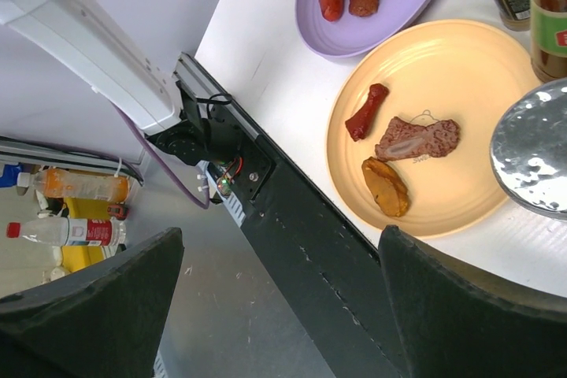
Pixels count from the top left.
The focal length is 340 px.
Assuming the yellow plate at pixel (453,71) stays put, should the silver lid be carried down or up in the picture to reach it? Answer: up
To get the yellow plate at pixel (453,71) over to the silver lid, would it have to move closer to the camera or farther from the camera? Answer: closer
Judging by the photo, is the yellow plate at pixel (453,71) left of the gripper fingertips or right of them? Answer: right
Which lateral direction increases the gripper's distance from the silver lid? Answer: left
